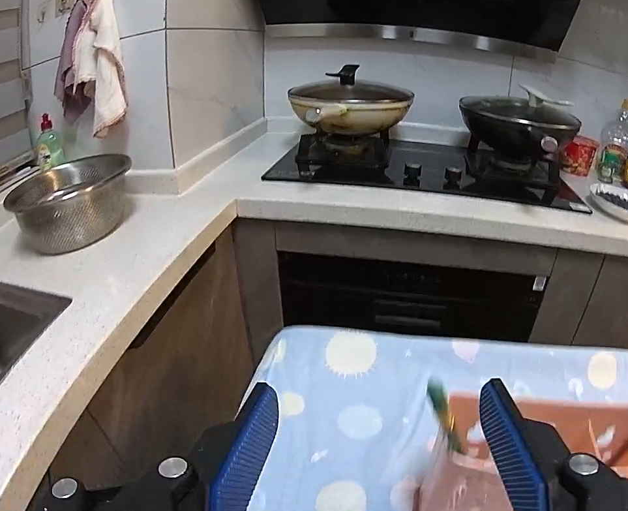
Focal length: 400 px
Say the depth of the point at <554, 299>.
0.778 m
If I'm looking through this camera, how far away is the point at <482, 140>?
0.909 m
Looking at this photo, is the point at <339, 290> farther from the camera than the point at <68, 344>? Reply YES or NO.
YES
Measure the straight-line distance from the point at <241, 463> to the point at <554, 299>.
0.888 m
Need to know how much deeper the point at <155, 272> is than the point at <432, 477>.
0.315 m
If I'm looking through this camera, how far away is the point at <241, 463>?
0.085 m
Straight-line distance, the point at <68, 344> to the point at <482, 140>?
0.955 m
